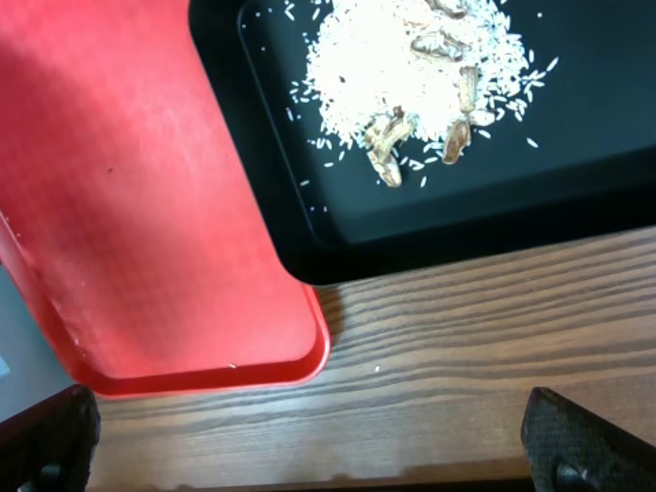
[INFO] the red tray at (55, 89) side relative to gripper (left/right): Left.
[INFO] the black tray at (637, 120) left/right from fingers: Right: 0.167 metres.
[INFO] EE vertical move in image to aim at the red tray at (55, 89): Up.
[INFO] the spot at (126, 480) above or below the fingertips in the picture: Below.
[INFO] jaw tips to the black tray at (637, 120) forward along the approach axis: 0.161 metres.
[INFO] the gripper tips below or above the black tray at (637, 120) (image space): Below.
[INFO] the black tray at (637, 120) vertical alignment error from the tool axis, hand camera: Up: 0.036 metres.
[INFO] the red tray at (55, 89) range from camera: 0.335 metres.
